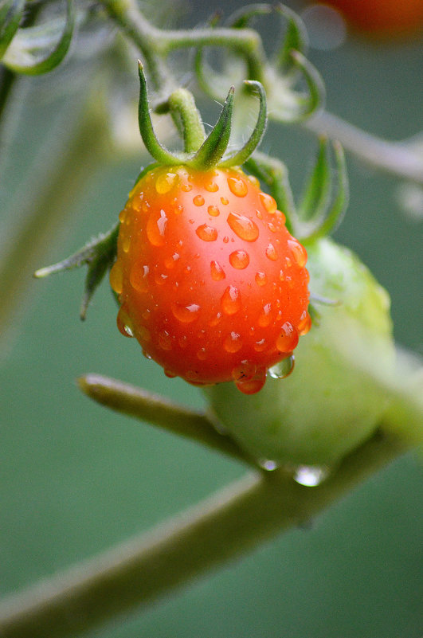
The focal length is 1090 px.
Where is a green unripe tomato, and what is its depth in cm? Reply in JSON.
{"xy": [320, 373], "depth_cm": 15.9}
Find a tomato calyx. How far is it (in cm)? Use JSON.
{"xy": [195, 129], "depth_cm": 13.9}
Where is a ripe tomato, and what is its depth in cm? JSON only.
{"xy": [210, 275], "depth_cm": 13.0}
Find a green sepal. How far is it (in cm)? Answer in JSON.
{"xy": [149, 128], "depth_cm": 13.6}
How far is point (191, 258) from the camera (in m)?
0.131
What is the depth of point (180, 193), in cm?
13.5
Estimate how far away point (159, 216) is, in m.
0.134
